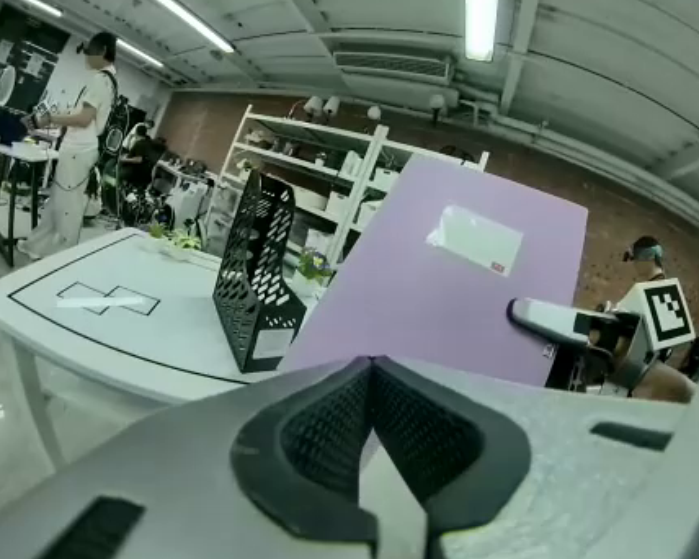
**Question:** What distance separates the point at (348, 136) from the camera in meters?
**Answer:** About 2.29 m

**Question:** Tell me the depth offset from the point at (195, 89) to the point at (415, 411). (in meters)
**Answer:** About -4.23 m

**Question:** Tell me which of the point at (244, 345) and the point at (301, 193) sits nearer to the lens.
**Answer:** The point at (244, 345)

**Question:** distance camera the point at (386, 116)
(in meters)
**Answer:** About 2.75 m

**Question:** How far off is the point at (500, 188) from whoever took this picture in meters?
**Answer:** About 0.26 m

